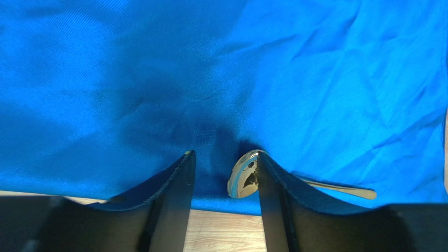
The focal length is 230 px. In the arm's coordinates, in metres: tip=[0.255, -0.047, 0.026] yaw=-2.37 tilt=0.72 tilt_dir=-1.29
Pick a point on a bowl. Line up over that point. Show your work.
Bowl: pixel (243, 175)
Where the gripper would land: (215, 147)
Offset right in the image: about 0.019 m
Offset up in the image: about -0.022 m
Image right, in the arm's axes = (cos(yaw), sin(yaw)) = (cos(-2.37), sin(-2.37)) = (-0.717, -0.697)
Image up, in the arm's axes = (-sin(yaw), cos(yaw)) = (0.697, -0.717)
Move = offset right * image right + offset up * image up = 0.019 * (-0.717, -0.697) + (-0.022) * (0.697, -0.717) = (-0.029, 0.003) m
New position = tip + move = (0.255, -0.047) + (-0.029, 0.003) = (0.226, -0.044) m
Distance to move = sqrt((-0.029)^2 + 0.003^2) = 0.029 m
Already lined up (within 0.02 m)? 0.029 >= 0.02, so no
